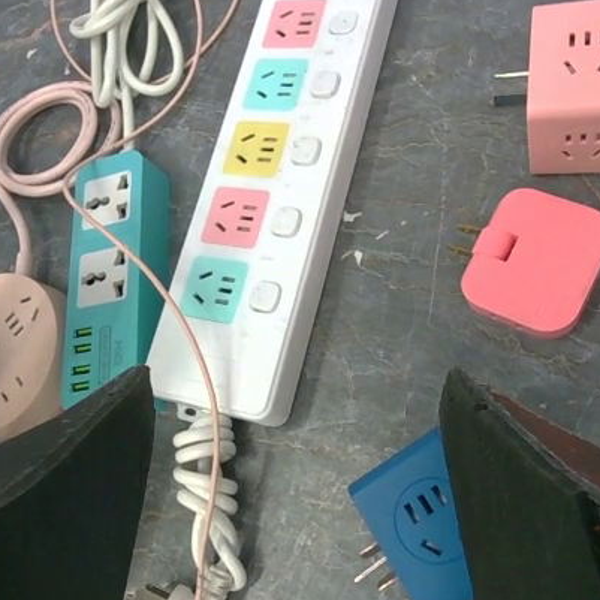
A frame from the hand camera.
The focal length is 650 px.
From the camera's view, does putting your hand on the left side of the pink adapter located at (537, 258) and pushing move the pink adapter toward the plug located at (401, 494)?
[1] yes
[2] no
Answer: 2
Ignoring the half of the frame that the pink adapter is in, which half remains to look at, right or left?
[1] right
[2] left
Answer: 2
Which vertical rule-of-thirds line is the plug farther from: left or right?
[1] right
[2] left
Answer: 2
